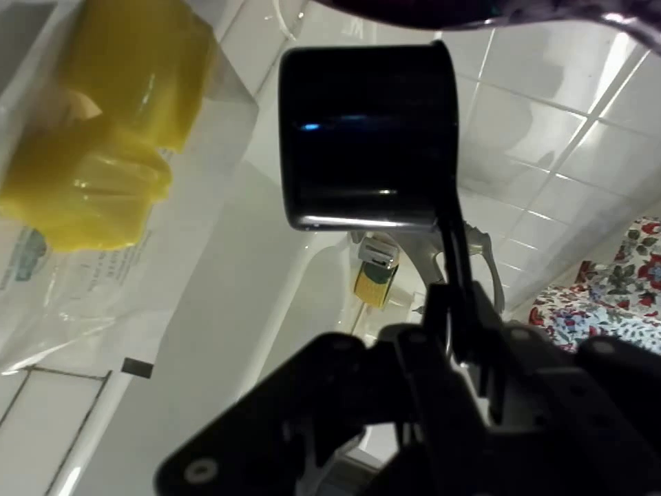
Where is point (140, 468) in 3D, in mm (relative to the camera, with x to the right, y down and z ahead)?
(-222, 259, 606)

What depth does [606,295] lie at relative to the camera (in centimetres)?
54.6

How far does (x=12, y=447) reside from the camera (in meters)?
0.219

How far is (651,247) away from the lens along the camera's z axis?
1.720 feet

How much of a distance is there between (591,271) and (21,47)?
2.038ft

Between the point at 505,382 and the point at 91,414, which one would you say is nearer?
the point at 505,382

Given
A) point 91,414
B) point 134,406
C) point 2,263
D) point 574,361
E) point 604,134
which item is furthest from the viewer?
point 134,406

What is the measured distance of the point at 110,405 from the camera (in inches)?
10.99

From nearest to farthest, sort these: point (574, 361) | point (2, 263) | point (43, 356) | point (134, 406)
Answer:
1. point (574, 361)
2. point (2, 263)
3. point (43, 356)
4. point (134, 406)

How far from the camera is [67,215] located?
0.166 m

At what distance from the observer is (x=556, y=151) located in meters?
0.545

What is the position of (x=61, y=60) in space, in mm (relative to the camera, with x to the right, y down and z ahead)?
(-86, -60, 167)

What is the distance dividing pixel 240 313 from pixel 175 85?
1.627 ft

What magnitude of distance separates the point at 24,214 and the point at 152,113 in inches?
2.02

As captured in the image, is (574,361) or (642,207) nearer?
(574,361)

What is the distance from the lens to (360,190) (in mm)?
157

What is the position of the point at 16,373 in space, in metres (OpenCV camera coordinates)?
(-0.123, 0.050, 0.206)

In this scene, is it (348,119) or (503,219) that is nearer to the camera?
(348,119)

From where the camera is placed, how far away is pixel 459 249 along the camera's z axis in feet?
0.496

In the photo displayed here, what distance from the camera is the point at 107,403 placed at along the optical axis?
274 mm

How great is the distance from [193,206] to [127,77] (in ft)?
0.205

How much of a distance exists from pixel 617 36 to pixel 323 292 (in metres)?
0.672

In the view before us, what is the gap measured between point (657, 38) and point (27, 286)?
0.235 metres
